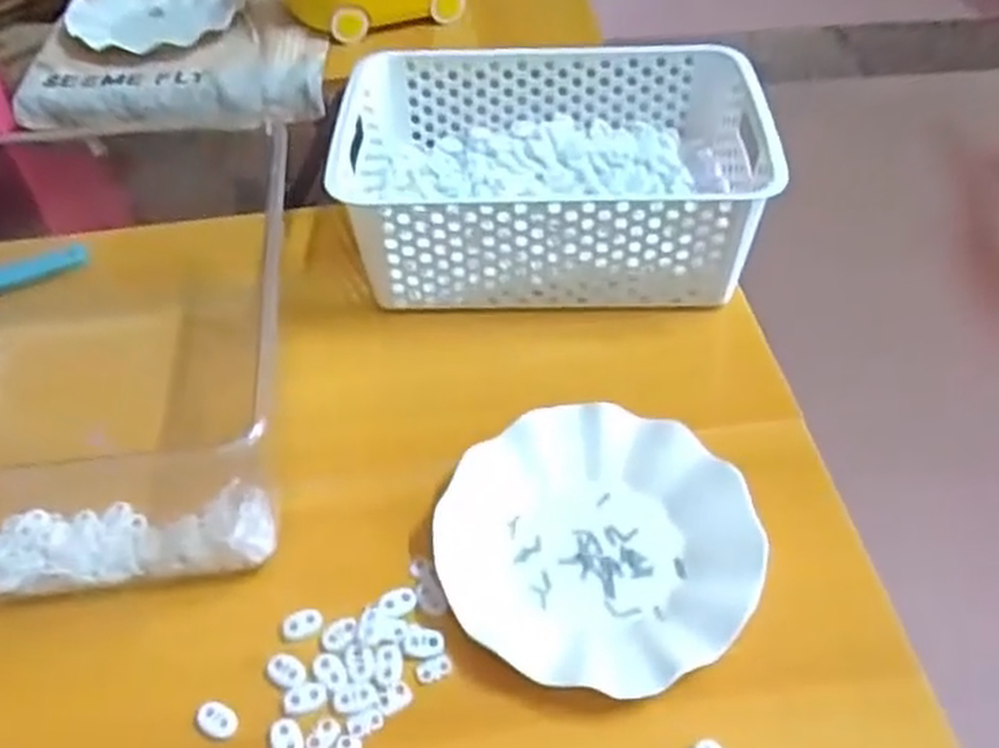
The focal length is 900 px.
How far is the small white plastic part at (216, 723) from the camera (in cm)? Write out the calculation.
Opposite edges: (194, 720), (239, 720)
Actual size ~ 2.3 cm
Apparent size = 239 - 194 = 45 px
Distance from the camera = focal length * actual size / apparent size = 900 * 2.3 / 45 = 46.0 cm
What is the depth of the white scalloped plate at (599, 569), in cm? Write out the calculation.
Opposite edges: (432, 550), (768, 550)
Actual size ~ 19.7 cm
Apparent size = 768 - 432 = 336 px
Distance from the camera = focal length * actual size / apparent size = 900 * 19.7 / 336 = 52.8 cm
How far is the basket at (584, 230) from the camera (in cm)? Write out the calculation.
Opposite edges: (324, 178), (787, 175)
Actual size ~ 36.0 cm
Apparent size = sqrt((787 - 324)**2 + (178 - 175)**2) = 463 px
Distance from the camera = focal length * actual size / apparent size = 900 * 36.0 / 463 = 70.0 cm
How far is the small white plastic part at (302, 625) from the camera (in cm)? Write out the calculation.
Opposite edges: (281, 632), (323, 617)
Actual size ~ 2.5 cm
Apparent size = sqrt((323 - 281)**2 + (632 - 617)**2) = 45 px
Distance from the camera = focal length * actual size / apparent size = 900 * 2.5 / 45 = 50.0 cm
